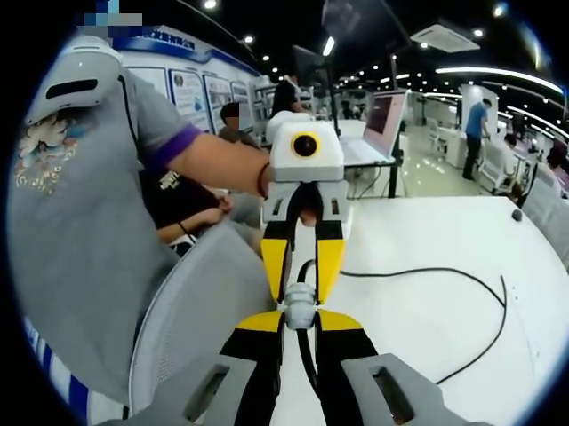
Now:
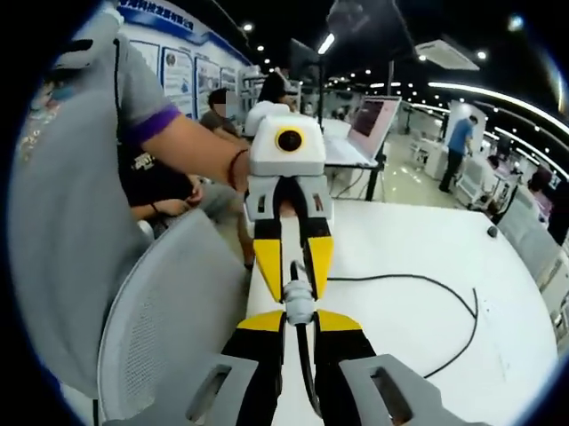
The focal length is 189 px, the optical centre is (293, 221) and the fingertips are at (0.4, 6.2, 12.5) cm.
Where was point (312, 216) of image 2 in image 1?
[327, 219]
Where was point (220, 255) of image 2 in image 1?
[247, 265]
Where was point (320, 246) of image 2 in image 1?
[329, 249]
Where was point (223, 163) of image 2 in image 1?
[251, 174]
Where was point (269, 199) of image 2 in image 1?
[285, 203]
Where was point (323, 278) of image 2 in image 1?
[329, 280]
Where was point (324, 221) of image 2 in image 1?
[339, 224]
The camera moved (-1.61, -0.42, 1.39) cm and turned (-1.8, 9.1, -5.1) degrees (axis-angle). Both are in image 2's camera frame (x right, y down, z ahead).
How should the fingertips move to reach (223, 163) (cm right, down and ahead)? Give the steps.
Match in image 1: (251, 174)
Lens distortion: too large to triangulate
Estimated depth ≈ 28.7 cm
Right of the camera ≈ -11.6 cm
Down from the camera ≈ -9.6 cm
From the fingertips = (right, down, depth) - fingertips = (-11.6, -9.6, 28.7) - (0.4, 6.2, 12.5) = (-12.0, -15.8, 16.2) cm
Is that point where the fingertips would close? no
